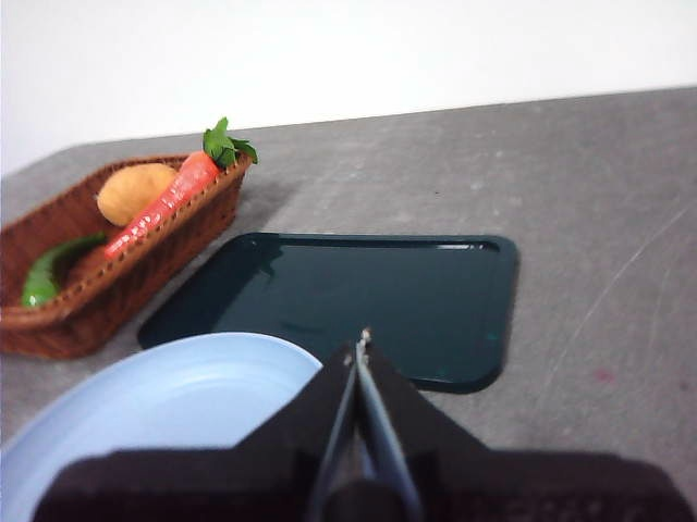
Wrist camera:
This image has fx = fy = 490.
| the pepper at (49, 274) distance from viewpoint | 16.6 inches. |
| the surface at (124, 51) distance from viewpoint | 33.6 inches. |
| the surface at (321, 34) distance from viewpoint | 29.2 inches. |
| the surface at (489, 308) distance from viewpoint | 12.9 inches. |
